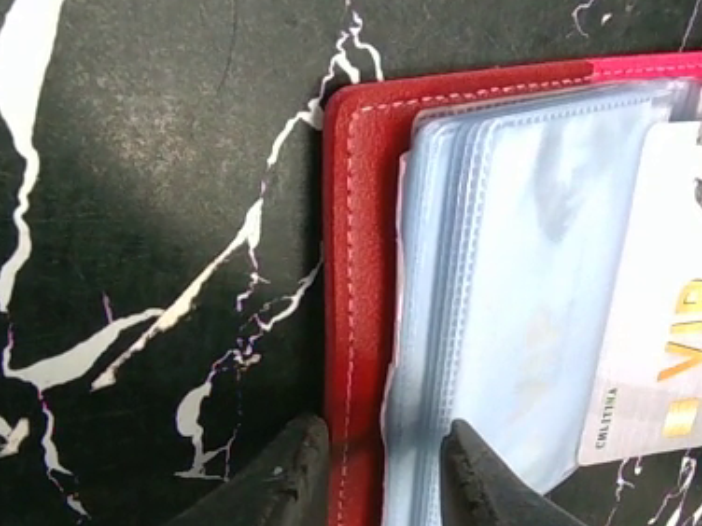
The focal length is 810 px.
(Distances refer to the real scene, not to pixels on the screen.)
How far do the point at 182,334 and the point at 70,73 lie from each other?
0.137ft

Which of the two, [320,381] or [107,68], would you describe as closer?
[107,68]

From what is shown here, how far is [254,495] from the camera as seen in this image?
99 mm

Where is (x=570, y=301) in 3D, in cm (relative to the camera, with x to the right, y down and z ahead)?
(4.3, 0.8, 15.5)

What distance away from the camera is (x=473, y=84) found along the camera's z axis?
5.30 inches

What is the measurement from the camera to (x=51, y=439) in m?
0.12

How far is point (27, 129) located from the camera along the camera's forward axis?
10.1cm

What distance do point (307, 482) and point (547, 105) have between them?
0.237 ft

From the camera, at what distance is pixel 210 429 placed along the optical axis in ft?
0.44

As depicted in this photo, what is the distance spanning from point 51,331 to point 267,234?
35 millimetres

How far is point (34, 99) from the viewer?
101 millimetres

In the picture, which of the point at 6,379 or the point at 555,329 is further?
the point at 555,329

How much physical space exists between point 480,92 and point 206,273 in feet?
0.18

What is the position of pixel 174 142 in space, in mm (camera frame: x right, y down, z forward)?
(-24, -16, 113)

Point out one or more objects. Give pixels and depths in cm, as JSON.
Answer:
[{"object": "white VIP credit card", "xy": [701, 304], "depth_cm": 17.6}]

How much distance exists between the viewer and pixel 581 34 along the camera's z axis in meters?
0.15

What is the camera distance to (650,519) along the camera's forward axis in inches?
9.89

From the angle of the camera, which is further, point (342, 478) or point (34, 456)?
point (342, 478)
